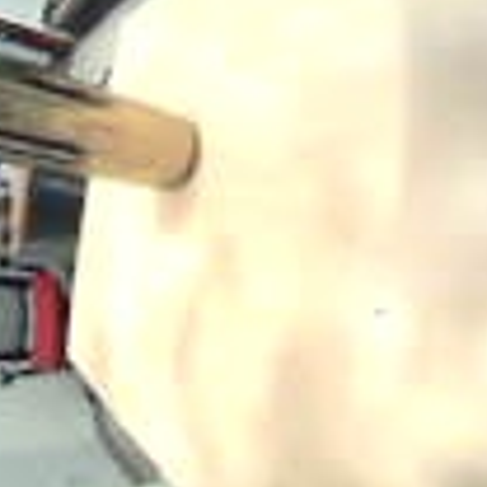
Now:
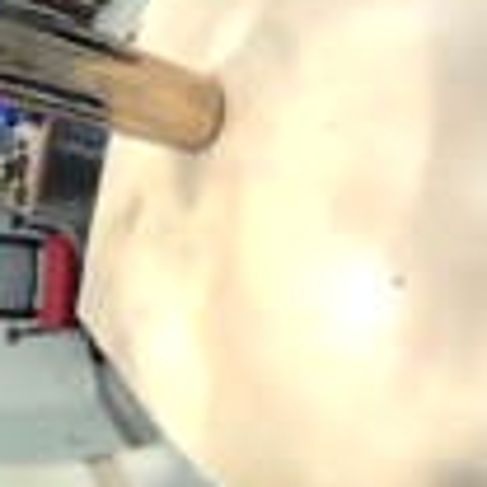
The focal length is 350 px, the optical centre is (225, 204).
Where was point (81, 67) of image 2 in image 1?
[54, 115]
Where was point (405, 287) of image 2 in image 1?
[391, 314]
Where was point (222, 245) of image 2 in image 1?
[207, 281]
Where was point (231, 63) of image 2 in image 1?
[203, 99]
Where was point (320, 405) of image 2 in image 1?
[318, 436]
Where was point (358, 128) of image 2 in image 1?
[333, 156]
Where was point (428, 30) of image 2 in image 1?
[397, 52]
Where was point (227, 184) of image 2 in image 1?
[207, 220]
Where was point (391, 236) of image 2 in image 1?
[374, 262]
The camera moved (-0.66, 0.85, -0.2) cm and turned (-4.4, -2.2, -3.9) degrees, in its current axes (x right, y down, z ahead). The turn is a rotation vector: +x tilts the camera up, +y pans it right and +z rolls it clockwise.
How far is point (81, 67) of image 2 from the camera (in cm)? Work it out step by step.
In image 1: (54, 115)
Lens distortion: too large to triangulate
Depth ~ 31.8 cm
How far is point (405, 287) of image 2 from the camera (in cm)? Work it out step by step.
In image 1: (391, 314)
Lens distortion: too large to triangulate
Depth ~ 24.0 cm
